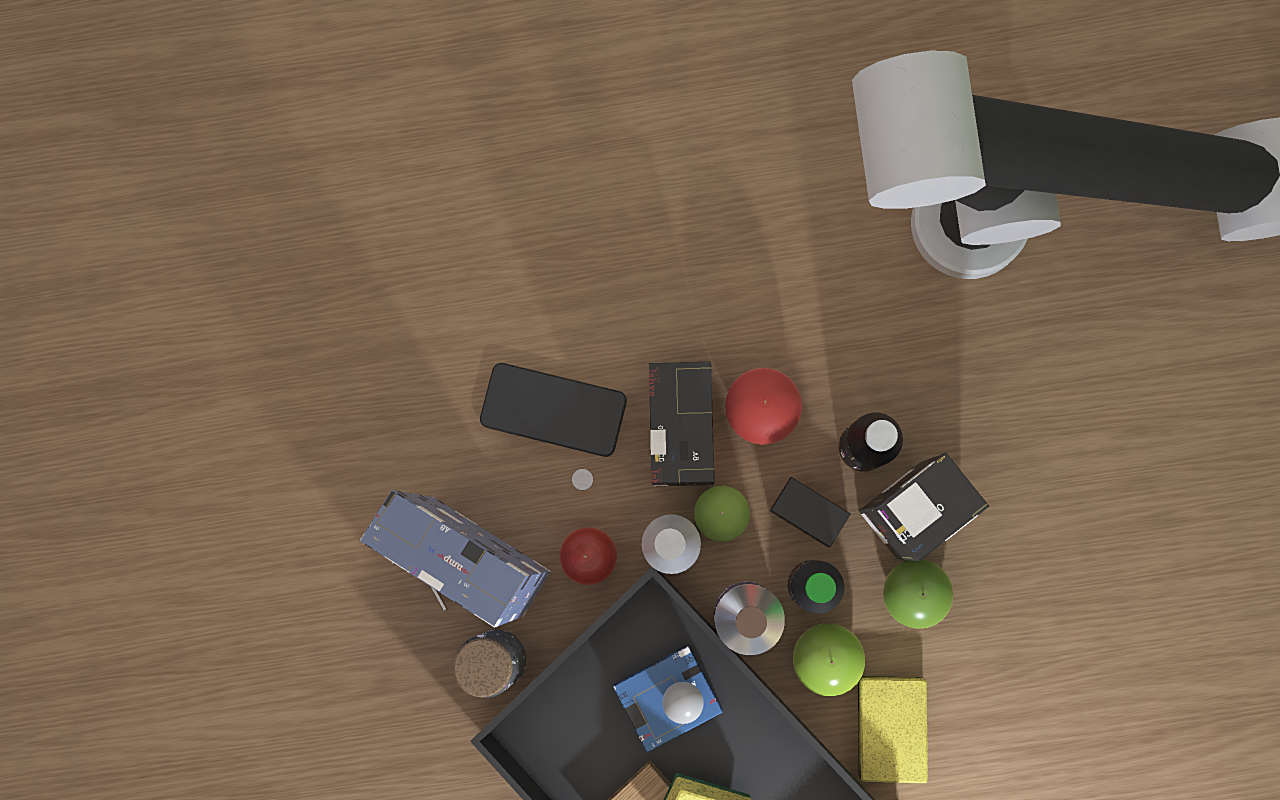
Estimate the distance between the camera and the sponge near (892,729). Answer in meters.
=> around 1.46 m
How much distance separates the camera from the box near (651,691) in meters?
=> around 1.47 m
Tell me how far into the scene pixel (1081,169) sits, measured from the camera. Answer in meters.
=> around 1.22 m
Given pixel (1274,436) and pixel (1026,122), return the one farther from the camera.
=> pixel (1274,436)
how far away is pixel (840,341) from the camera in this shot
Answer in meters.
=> around 1.53 m
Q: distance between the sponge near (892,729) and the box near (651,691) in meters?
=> around 0.26 m
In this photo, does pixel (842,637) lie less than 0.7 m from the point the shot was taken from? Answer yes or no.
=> no
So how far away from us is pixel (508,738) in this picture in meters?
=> around 1.50 m
